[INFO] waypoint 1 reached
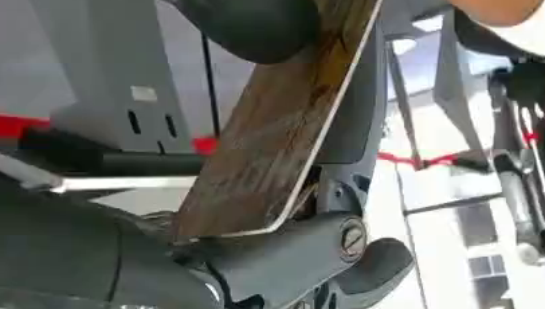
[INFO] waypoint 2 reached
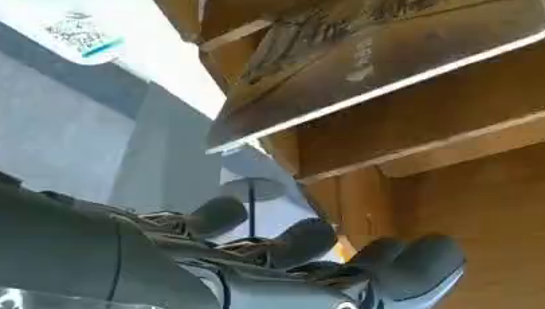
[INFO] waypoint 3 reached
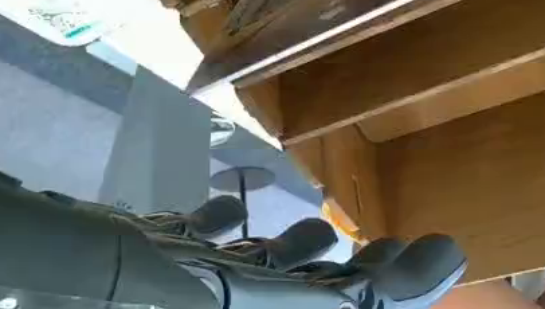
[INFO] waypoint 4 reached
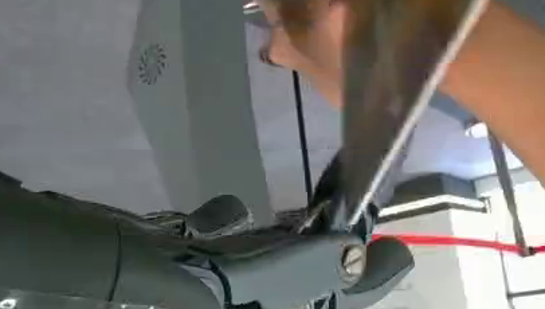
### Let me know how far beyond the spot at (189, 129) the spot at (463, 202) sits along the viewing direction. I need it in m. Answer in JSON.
{"answer_m": 3.358}

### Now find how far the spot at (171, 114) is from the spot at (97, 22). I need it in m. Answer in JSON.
{"answer_m": 1.028}

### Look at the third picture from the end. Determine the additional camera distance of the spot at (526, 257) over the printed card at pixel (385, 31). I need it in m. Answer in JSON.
{"answer_m": 0.107}

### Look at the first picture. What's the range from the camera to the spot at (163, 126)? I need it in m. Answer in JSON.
{"answer_m": 1.109}

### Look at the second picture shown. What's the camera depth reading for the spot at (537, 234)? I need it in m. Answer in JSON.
{"answer_m": 0.199}

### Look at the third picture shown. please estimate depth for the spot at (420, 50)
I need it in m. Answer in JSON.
{"answer_m": 0.160}

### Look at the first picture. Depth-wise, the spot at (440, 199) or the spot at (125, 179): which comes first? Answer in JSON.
{"answer": "spot at (125, 179)"}

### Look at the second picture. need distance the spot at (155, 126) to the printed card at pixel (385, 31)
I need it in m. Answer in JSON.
{"answer_m": 1.319}

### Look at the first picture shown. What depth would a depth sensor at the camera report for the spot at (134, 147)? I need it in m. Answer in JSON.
{"answer_m": 1.035}

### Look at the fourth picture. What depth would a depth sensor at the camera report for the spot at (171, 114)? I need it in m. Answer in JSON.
{"answer_m": 1.175}

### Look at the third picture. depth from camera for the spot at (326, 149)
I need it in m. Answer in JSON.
{"answer_m": 0.202}

